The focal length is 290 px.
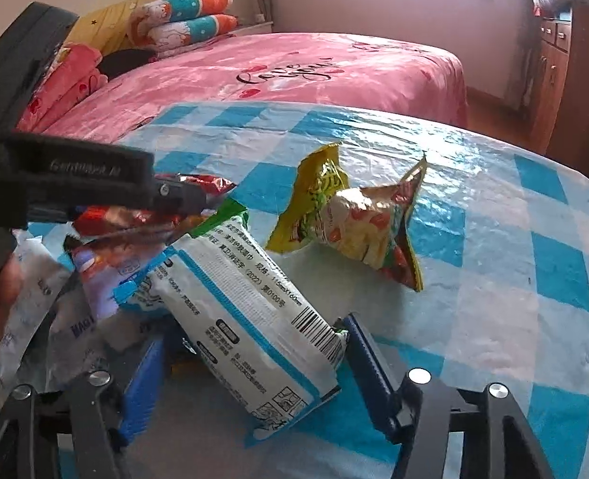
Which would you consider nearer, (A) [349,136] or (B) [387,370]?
(B) [387,370]

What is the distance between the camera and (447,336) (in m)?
0.12

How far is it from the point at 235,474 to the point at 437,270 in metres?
0.14

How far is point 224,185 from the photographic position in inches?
7.67

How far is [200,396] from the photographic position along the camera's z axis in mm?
116

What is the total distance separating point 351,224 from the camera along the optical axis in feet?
0.46

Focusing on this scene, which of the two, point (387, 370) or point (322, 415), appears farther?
point (322, 415)

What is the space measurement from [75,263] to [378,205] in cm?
16.2

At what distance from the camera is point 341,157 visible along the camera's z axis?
0.771ft

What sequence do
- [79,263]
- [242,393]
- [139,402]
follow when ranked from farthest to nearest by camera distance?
1. [79,263]
2. [242,393]
3. [139,402]

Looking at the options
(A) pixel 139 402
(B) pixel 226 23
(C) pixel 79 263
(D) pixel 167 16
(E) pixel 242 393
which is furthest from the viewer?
(B) pixel 226 23

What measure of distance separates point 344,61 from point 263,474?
96.5 centimetres

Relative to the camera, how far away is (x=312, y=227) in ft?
0.49

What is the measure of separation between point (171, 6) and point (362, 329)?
2.08m

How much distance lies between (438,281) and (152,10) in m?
2.04

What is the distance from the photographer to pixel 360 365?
0.302 ft

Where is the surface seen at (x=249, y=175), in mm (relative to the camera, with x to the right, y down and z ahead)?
(-36, -52, 231)

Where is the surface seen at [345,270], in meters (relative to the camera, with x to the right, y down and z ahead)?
(0.028, 0.017, 0.159)

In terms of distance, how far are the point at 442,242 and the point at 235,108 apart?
295 mm

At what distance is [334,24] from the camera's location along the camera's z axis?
2.03m

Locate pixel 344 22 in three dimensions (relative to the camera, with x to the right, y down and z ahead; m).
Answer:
(0.480, -1.842, 1.969)

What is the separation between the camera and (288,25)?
2.24 metres
